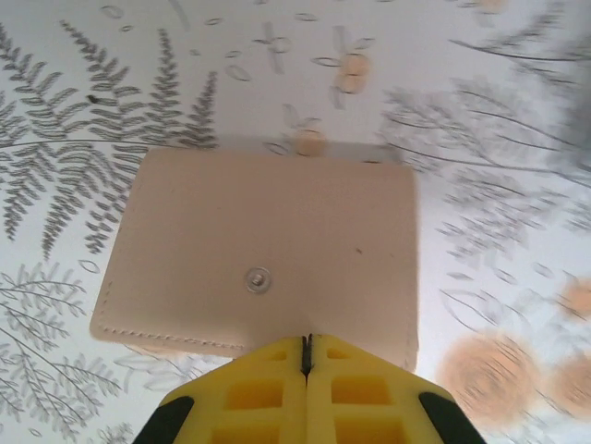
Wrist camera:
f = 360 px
[request] Distance from camera to the floral table @ (499, 112) minus distance to the card holder @ (259, 250): what is it? Give it in cm. Digits only.
[reply] 2.3
[request] Work out how far the spot at (195, 366) is from the camera's viewpoint. Give it in cm. Digits only.
[reply] 16.1
[request] camera to the spot at (493, 143) distance pls
Give it in cm. Digits only.
[reply] 14.7
[request] Give me the range from the camera to the spot at (91, 244). Give it in cm. Digits only.
[reply] 15.9
[request] What distance is the spot at (354, 152) from the camera at? Give it in cm. Digits only.
[reply] 15.0
